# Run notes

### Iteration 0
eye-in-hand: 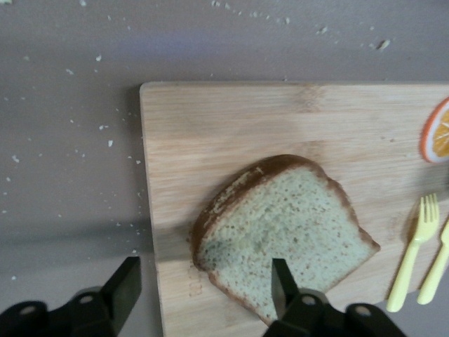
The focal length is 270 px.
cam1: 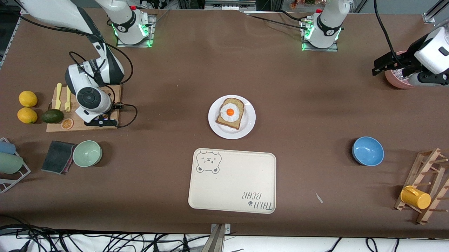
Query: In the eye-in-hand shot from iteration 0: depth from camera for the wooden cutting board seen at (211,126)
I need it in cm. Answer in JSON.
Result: {"answer_cm": 15}
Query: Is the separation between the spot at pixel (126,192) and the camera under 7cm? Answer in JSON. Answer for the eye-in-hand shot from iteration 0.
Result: {"answer": false}

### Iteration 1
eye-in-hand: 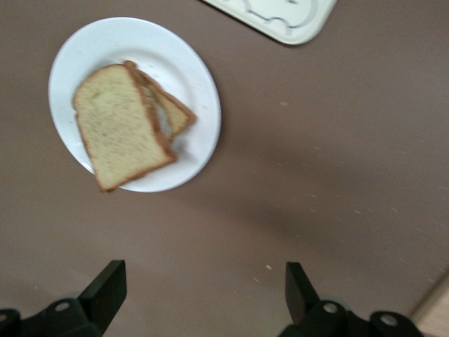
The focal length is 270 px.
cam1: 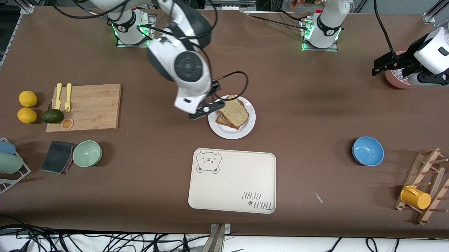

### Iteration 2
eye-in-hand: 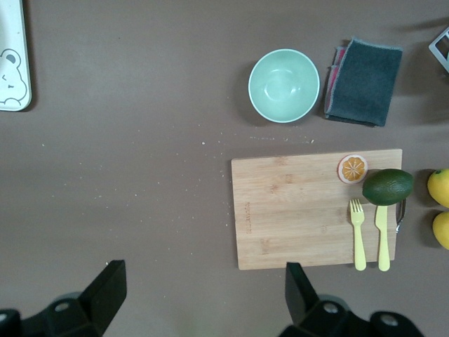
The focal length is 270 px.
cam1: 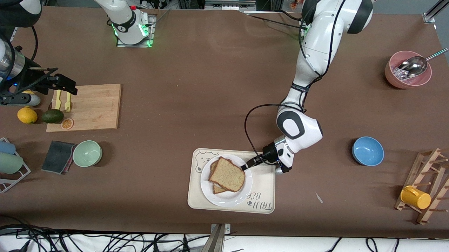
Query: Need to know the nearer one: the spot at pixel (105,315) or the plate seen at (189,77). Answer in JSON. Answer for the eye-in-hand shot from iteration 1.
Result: {"answer": "spot at pixel (105,315)"}
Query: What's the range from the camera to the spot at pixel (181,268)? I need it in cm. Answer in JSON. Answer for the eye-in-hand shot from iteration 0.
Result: {"answer_cm": 19}
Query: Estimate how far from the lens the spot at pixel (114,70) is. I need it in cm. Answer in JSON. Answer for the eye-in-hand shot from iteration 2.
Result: {"answer_cm": 51}
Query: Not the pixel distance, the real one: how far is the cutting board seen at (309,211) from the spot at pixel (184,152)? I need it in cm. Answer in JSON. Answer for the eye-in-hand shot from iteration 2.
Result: {"answer_cm": 28}
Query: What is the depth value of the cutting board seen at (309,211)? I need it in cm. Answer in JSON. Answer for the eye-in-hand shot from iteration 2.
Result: {"answer_cm": 54}
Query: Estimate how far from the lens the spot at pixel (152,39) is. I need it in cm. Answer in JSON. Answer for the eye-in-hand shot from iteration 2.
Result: {"answer_cm": 50}
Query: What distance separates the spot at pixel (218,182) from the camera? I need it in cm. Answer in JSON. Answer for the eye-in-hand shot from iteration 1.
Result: {"answer_cm": 42}
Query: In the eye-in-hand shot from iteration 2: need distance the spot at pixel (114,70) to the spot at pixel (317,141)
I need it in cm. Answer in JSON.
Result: {"answer_cm": 41}
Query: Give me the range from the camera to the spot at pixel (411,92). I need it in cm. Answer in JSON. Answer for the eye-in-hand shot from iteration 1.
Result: {"answer_cm": 35}
